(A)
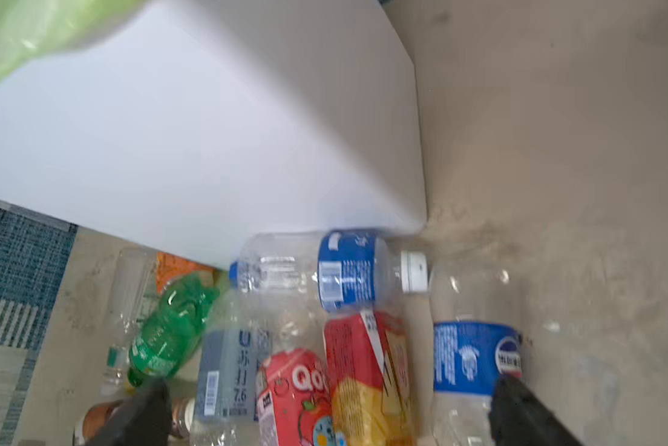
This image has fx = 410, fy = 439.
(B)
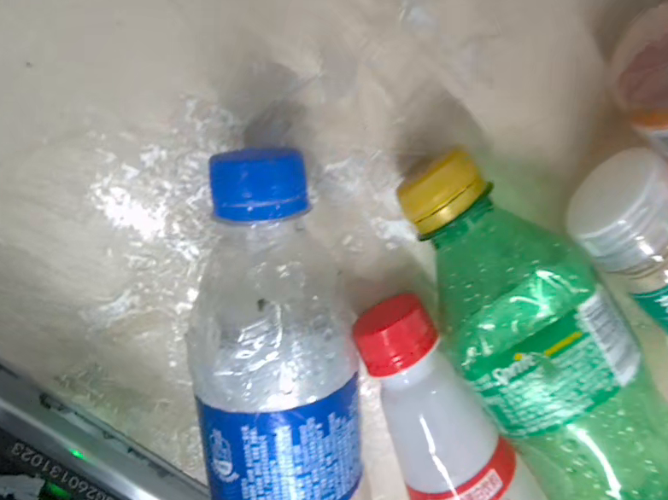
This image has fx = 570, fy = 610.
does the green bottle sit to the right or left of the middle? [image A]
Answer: Left.
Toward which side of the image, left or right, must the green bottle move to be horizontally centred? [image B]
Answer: Left.
